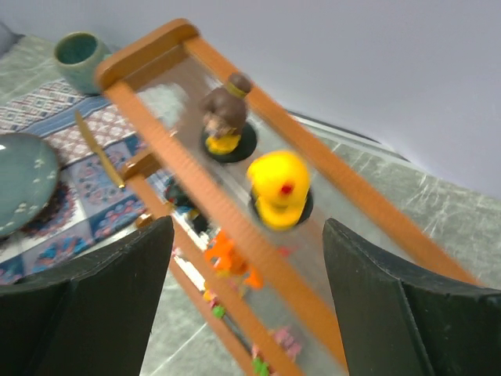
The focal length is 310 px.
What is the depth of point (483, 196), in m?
0.532
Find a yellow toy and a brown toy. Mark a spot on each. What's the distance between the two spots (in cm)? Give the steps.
Yellow toy: pixel (279, 175), depth ~ 16.9 cm
Brown toy: pixel (228, 137), depth ~ 23.0 cm
Offset across the image ~ 4.5 cm
Depth offset = 23.0 - 16.9 = 6.1 cm
Distance = sqrt(offset across the image**2 + depth offset**2) = sqrt(4.5**2 + 6.1**2) = 7.6 cm
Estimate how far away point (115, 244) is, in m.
0.105
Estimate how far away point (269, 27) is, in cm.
45.7
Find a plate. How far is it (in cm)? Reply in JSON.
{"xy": [28, 160], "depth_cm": 57.4}
